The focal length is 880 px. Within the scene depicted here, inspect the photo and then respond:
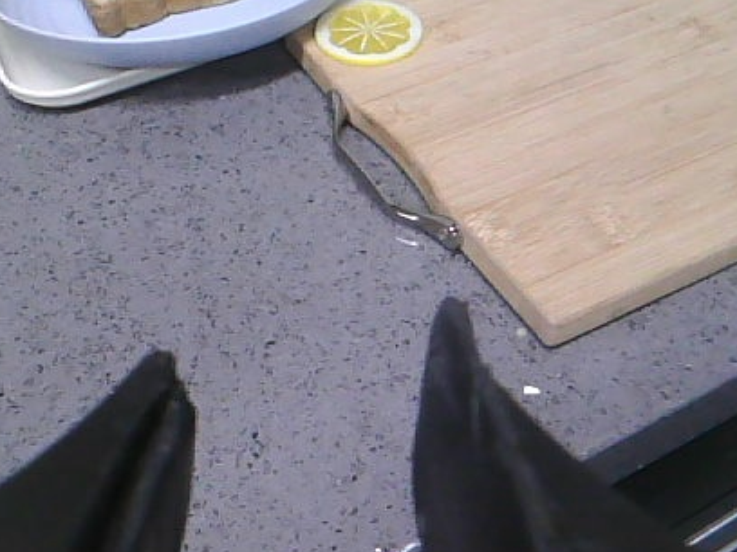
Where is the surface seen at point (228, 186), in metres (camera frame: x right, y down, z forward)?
(-0.066, -0.042, 0.415)

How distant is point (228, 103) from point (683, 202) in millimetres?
227

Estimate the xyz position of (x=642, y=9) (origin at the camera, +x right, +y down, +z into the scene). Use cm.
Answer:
(14.7, -14.4, 48.1)

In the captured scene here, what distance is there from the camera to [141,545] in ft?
0.31

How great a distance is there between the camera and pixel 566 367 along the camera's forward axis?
1.139 ft

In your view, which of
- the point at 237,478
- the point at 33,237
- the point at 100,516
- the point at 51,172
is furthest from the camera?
the point at 51,172

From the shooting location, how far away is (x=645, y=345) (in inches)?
13.93

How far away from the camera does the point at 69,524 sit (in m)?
0.08

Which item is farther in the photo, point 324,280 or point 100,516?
point 324,280

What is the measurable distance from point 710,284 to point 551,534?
31.8 centimetres

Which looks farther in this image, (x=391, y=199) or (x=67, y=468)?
(x=391, y=199)

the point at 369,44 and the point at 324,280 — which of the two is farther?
the point at 369,44

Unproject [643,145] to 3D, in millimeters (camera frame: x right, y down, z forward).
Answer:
(125, -60, 408)

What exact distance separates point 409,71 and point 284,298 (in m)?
0.15

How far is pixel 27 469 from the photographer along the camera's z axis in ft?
0.28

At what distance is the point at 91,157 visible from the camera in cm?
42.9

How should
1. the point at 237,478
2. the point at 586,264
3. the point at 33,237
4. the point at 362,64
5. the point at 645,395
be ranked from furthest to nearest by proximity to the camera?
the point at 362,64, the point at 33,237, the point at 586,264, the point at 645,395, the point at 237,478

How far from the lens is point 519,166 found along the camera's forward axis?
1.306 feet

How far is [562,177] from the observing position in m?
0.39

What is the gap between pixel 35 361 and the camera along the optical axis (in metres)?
0.35

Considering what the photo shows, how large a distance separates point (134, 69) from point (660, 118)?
0.858 feet

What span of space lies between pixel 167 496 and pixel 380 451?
0.22 meters

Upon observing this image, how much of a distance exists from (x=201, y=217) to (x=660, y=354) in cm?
20.3
